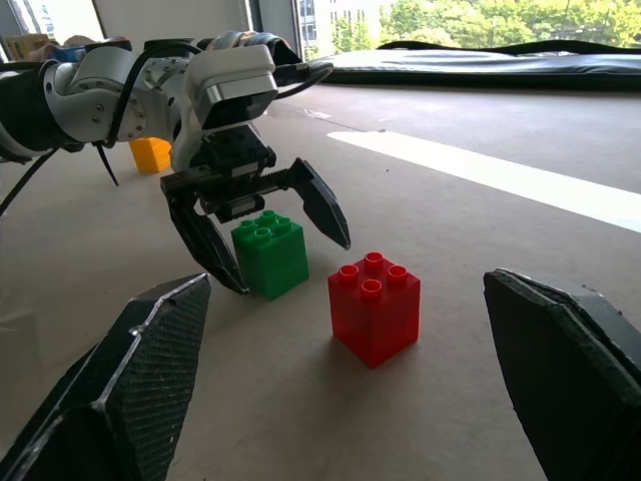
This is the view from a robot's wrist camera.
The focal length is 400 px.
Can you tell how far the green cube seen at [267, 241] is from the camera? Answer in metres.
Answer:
around 0.221 metres
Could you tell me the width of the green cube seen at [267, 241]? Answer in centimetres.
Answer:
around 4.1 centimetres
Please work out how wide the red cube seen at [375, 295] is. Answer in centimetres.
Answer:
around 4.1 centimetres
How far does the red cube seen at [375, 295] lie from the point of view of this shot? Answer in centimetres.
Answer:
around 16.6 centimetres
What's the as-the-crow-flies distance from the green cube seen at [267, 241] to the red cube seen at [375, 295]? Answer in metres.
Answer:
around 0.078 metres
